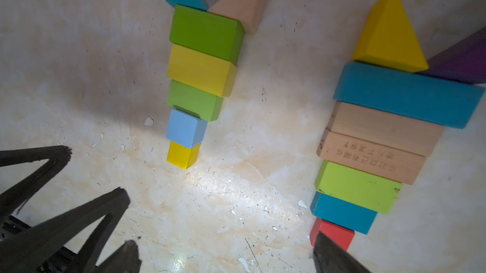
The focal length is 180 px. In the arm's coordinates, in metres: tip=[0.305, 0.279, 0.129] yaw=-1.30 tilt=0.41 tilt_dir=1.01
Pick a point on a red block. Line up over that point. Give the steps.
Red block: at (342, 236)
Where the gripper would land: (256, 176)
Error right in the picture ≈ 0.085 m
Error up in the picture ≈ -0.044 m
Picture right, in the arm's axes = (cos(yaw), sin(yaw)) = (cos(-1.30), sin(-1.30)) = (0.267, -0.964)
Picture up, in the arm's axes = (-sin(yaw), cos(yaw)) = (0.964, 0.267)
Move = error right × picture right + error up × picture up = 0.085 × (0.267, -0.964) + (-0.044) × (0.964, 0.267) = (-0.020, -0.094) m
New position = tip + move = (0.305, 0.279) + (-0.020, -0.094) = (0.285, 0.185) m
Length of the move = √((-0.020)² + (-0.094)²) = 0.096 m
Lined up already (within 0.02 m)? 0.096 ≥ 0.02, so no
